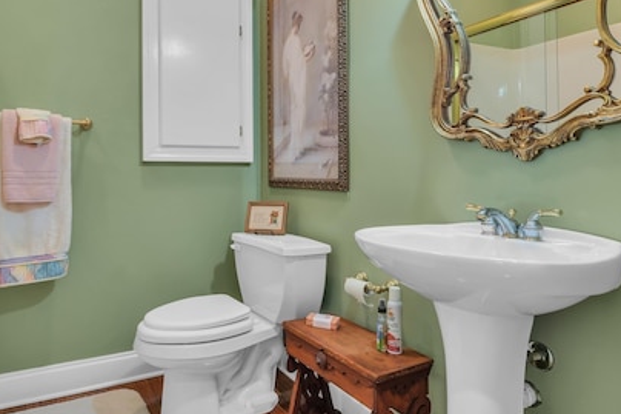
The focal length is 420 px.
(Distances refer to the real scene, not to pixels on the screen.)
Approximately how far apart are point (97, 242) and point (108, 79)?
79 cm

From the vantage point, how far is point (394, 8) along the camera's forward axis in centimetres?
152

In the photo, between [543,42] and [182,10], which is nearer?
[543,42]

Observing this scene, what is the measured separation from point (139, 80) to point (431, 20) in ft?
4.45

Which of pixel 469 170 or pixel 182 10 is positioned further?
pixel 182 10

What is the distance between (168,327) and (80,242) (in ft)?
2.27

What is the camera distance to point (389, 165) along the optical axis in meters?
1.58

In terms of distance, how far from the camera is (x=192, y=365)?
60.5 inches

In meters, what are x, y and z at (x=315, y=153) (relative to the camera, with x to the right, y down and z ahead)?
(0.01, -0.25, 1.90)

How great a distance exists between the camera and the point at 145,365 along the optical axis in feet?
6.62

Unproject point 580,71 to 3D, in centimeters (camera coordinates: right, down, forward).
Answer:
(64, -33, 111)

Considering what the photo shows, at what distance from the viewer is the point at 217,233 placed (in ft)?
7.26

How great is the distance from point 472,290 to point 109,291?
5.39ft

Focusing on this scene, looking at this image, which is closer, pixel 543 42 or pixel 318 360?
pixel 543 42

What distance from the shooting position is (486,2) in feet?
4.23

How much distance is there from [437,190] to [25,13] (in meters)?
1.86

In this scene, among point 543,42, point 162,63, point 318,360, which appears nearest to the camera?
point 543,42

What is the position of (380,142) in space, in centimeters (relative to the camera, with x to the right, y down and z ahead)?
(25, -25, 160)

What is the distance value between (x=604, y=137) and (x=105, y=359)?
6.74 feet

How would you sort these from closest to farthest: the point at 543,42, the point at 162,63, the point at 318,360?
1. the point at 543,42
2. the point at 318,360
3. the point at 162,63

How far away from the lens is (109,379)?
1920 mm

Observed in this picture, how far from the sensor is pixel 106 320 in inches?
75.6

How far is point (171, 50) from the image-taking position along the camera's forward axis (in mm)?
1993
